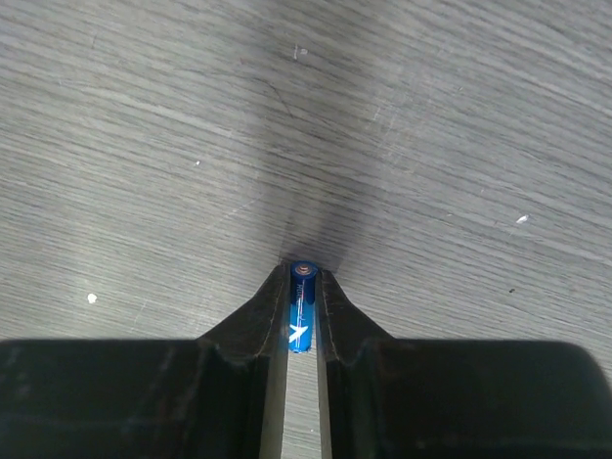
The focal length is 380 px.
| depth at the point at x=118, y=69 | 11cm. |
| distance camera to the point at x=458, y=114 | 11cm. |
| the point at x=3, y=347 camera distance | 3cm. |
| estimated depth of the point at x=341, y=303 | 10cm. |
